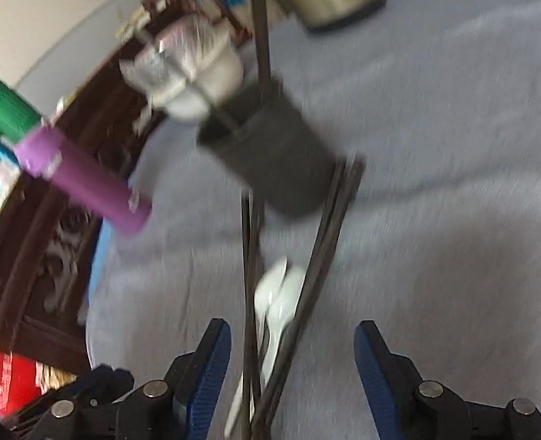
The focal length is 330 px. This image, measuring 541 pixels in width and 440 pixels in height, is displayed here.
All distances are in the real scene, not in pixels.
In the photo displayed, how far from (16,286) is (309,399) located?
19.81 inches

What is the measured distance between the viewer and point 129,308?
357mm

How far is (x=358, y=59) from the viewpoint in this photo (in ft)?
1.170

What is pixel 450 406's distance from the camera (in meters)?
0.062

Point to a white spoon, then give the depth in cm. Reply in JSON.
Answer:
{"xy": [276, 307], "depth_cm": 23.0}

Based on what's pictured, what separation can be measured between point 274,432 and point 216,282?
5.70 inches

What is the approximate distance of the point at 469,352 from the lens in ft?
0.459

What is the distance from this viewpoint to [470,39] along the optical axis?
10.30 inches

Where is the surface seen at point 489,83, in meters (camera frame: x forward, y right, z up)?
(0.219, 0.188, 0.123)

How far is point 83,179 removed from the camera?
0.380 metres

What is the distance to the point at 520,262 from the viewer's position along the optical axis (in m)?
0.145

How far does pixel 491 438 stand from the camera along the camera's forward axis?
5.4 centimetres

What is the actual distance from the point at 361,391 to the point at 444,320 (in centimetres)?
6.3

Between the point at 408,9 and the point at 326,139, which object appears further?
the point at 408,9

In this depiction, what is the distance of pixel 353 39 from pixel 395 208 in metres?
0.302

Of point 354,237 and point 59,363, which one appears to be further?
point 59,363

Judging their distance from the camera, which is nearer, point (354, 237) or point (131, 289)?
point (354, 237)

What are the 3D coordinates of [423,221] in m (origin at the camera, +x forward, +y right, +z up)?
(0.199, 0.101, 0.000)
